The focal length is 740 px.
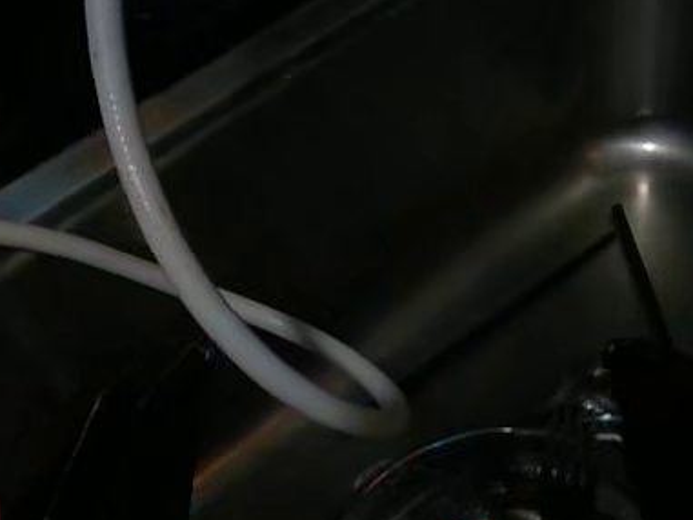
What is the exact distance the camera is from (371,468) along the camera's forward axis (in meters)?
0.402

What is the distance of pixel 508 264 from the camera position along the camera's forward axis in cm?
47.3

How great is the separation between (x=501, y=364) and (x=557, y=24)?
0.653 feet

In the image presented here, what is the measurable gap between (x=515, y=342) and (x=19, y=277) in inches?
11.02

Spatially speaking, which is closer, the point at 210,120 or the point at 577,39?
the point at 210,120

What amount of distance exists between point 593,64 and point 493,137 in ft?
0.270

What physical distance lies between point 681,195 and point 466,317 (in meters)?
0.169

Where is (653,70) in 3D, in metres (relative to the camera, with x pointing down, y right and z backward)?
(-0.121, 0.195, -0.466)

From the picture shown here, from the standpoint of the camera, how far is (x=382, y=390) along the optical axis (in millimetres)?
322

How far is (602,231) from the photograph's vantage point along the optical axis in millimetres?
484

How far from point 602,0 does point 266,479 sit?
33.4 centimetres

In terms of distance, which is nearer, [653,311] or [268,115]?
[268,115]

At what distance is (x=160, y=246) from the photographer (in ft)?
0.748

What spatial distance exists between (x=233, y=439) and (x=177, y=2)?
0.758 ft

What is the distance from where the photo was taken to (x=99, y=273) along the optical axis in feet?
1.025

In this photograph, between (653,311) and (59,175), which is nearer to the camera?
(59,175)

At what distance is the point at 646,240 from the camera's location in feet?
1.558

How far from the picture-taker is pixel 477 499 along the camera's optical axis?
0.337 metres

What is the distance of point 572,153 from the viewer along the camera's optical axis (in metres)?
0.485

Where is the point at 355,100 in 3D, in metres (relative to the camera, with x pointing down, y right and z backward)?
(-0.080, 0.004, -0.371)

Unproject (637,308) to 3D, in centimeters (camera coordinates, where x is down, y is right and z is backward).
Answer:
(2.9, 17.6, -44.3)
